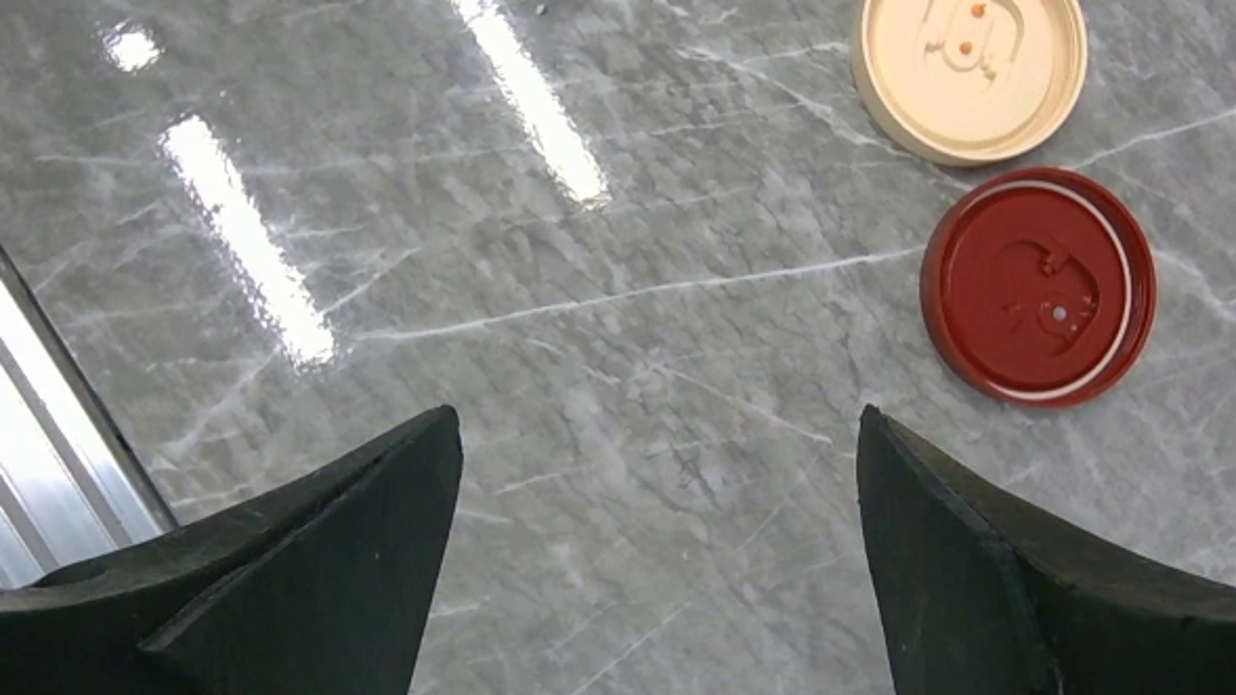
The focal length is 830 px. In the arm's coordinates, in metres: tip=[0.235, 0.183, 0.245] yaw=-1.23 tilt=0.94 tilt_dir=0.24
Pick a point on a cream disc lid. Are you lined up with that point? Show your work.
Cream disc lid: at (972, 40)
Spot straight below the gripper: (606, 395)
Offset right in the picture ≈ 0.181 m
Offset up in the picture ≈ 0.177 m
Picture right, in the arm's axes = (cos(yaw), sin(yaw)) = (cos(-1.23), sin(-1.23)) = (0.334, -0.942)
Picture up, in the arm's axes = (-sin(yaw), cos(yaw)) = (0.942, 0.334)
Move = offset right × picture right + offset up × picture up = 0.181 × (0.334, -0.942) + 0.177 × (0.942, 0.334) = (0.227, -0.111) m
Target = tip + move = (0.235, 0.183) + (0.227, -0.111) = (0.462, 0.072) m
Distance to move = √(0.227² + (-0.111)²) = 0.253 m
Lined up (within 0.02 m)? 0.253 ≥ 0.02, so no
